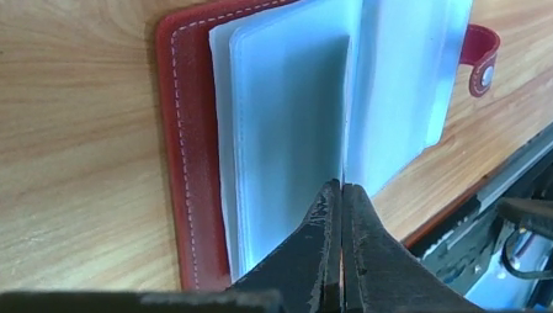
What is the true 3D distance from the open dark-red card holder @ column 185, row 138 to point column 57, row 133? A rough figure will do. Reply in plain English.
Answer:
About 3 cm, straight-line.
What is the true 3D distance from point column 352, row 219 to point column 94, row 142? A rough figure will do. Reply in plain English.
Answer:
About 6 cm, straight-line.
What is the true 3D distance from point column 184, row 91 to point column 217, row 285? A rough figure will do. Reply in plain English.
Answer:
About 8 cm, straight-line.
